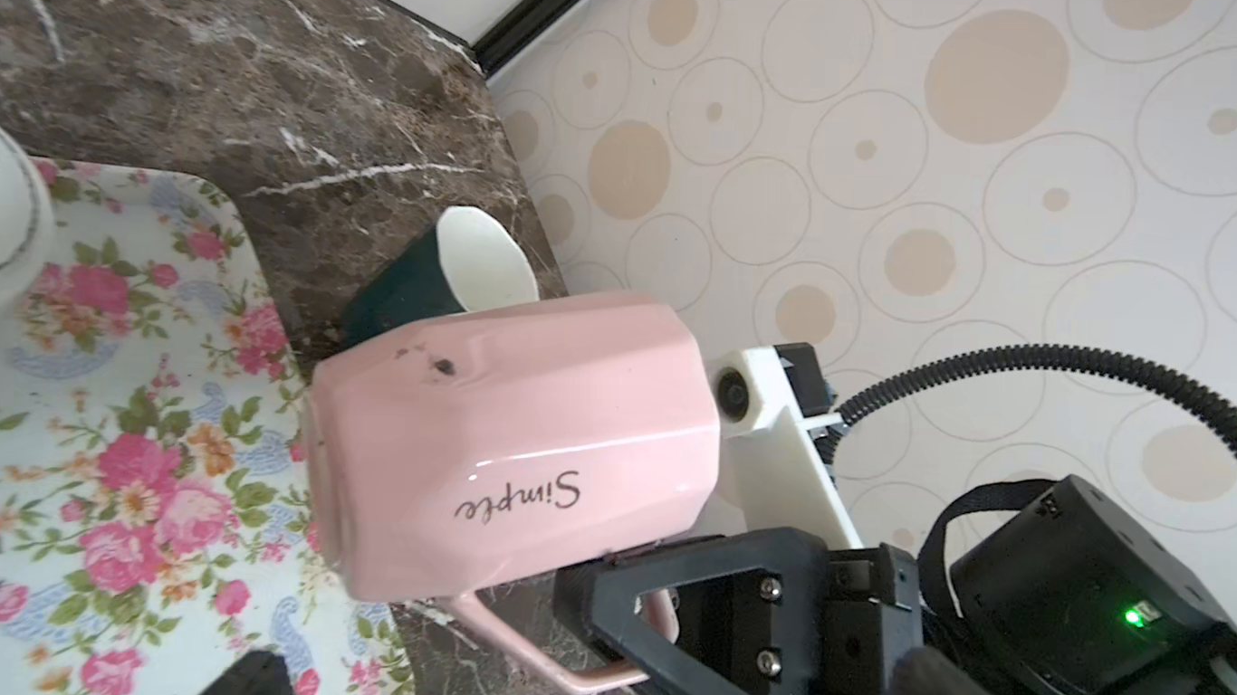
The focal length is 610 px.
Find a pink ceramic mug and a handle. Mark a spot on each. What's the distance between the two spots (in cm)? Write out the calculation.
Pink ceramic mug: at (517, 433), depth ≈ 15.8 cm
Handle: at (475, 614), depth ≈ 17.1 cm
Gap across the image ≈ 5.1 cm
Depth gap = 17.1 - 15.8 = 1.3 cm
Distance = sqrt(gap across the image^2 + depth gap^2) = sqrt(5.1^2 + 1.3^2) = 5.3 cm
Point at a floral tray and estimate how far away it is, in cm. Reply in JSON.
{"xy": [4, 565], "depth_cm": 22.1}
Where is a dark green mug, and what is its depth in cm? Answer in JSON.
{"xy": [463, 267], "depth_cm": 33.2}
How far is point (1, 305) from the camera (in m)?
0.187
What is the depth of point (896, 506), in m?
0.598
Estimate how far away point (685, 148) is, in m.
0.668
